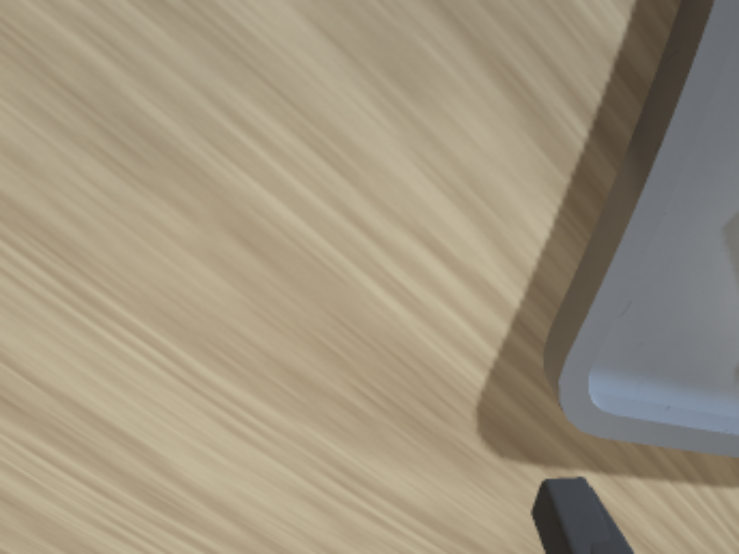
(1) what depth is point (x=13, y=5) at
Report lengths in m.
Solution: 0.111 m.
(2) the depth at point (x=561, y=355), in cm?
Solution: 15.0 cm.
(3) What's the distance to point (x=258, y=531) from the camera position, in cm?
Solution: 17.6 cm.
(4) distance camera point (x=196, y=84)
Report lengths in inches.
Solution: 4.9 in.
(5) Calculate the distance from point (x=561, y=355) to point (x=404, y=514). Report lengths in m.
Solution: 0.061 m.
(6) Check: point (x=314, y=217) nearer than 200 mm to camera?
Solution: Yes.
